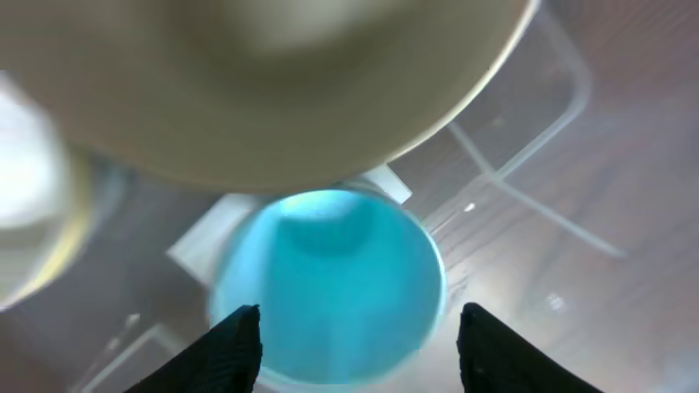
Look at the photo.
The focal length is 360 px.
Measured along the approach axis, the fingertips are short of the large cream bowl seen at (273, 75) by 9.8 centimeters.
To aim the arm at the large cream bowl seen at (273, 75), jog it 3.5 centimeters to the left and 5.1 centimeters up.
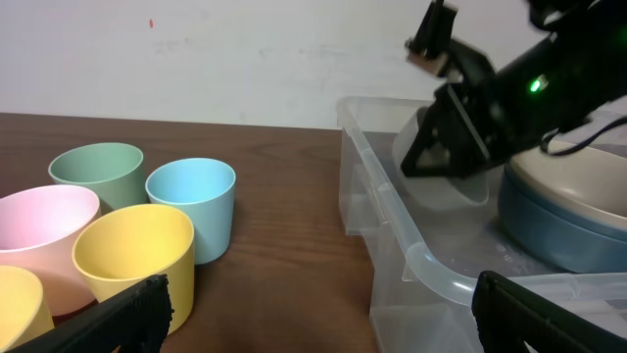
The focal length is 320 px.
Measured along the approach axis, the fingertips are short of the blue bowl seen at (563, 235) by 17.5 centimeters.
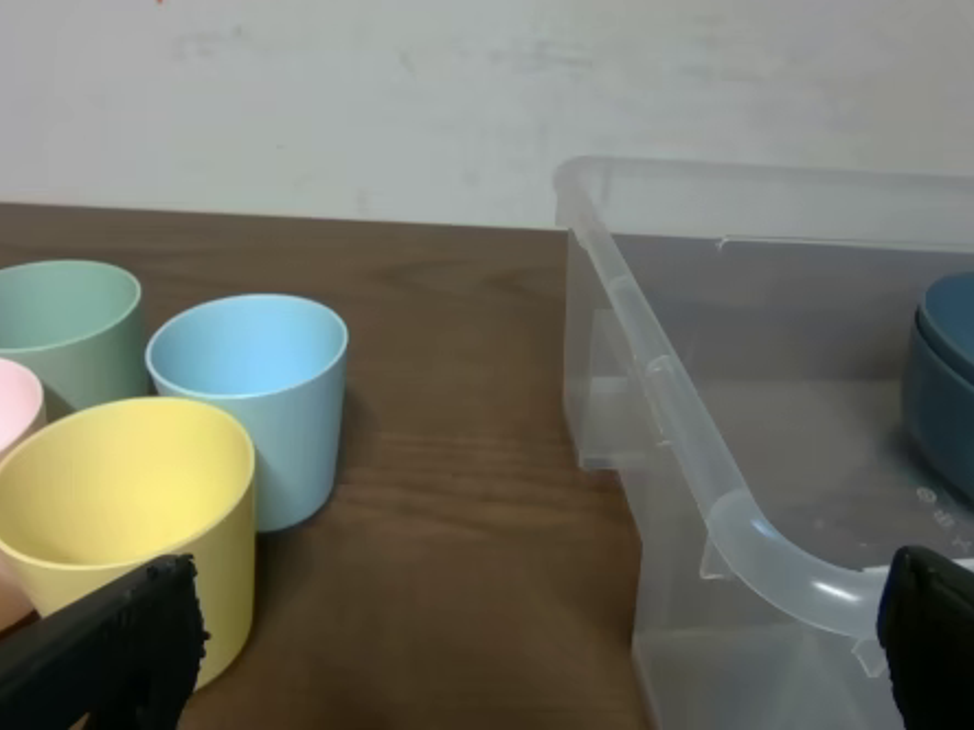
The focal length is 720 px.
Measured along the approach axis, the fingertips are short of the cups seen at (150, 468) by 14.0 centimeters.
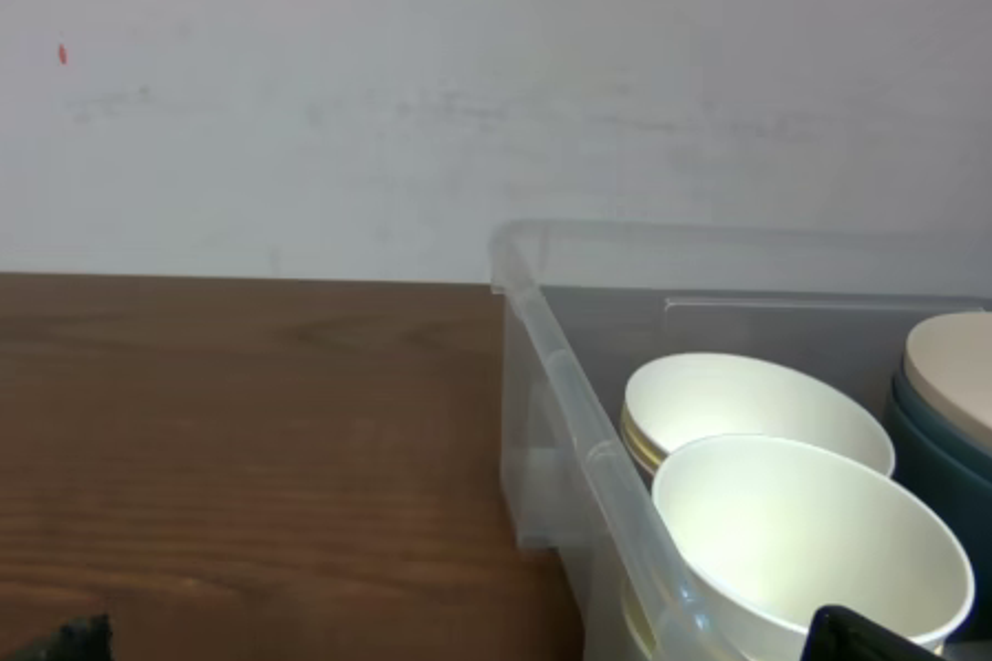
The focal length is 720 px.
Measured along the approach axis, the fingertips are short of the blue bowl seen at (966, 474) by 18.0 centimeters.
